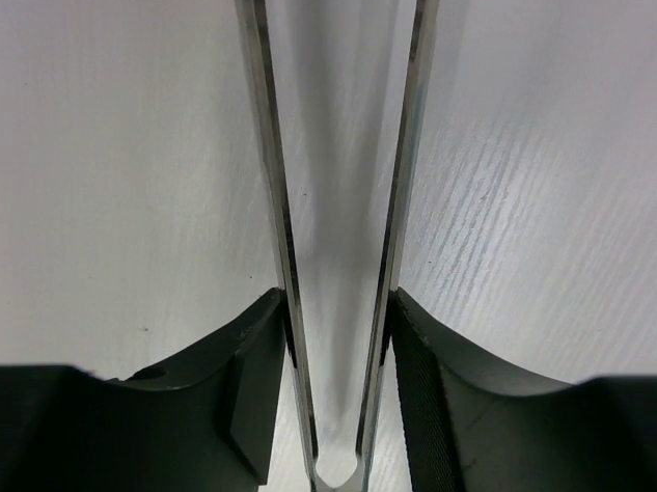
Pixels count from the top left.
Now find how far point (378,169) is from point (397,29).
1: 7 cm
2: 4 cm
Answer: 2: 4 cm
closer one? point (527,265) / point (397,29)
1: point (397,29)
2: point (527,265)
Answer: 1: point (397,29)
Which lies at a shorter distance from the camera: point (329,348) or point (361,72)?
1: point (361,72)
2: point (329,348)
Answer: 1: point (361,72)
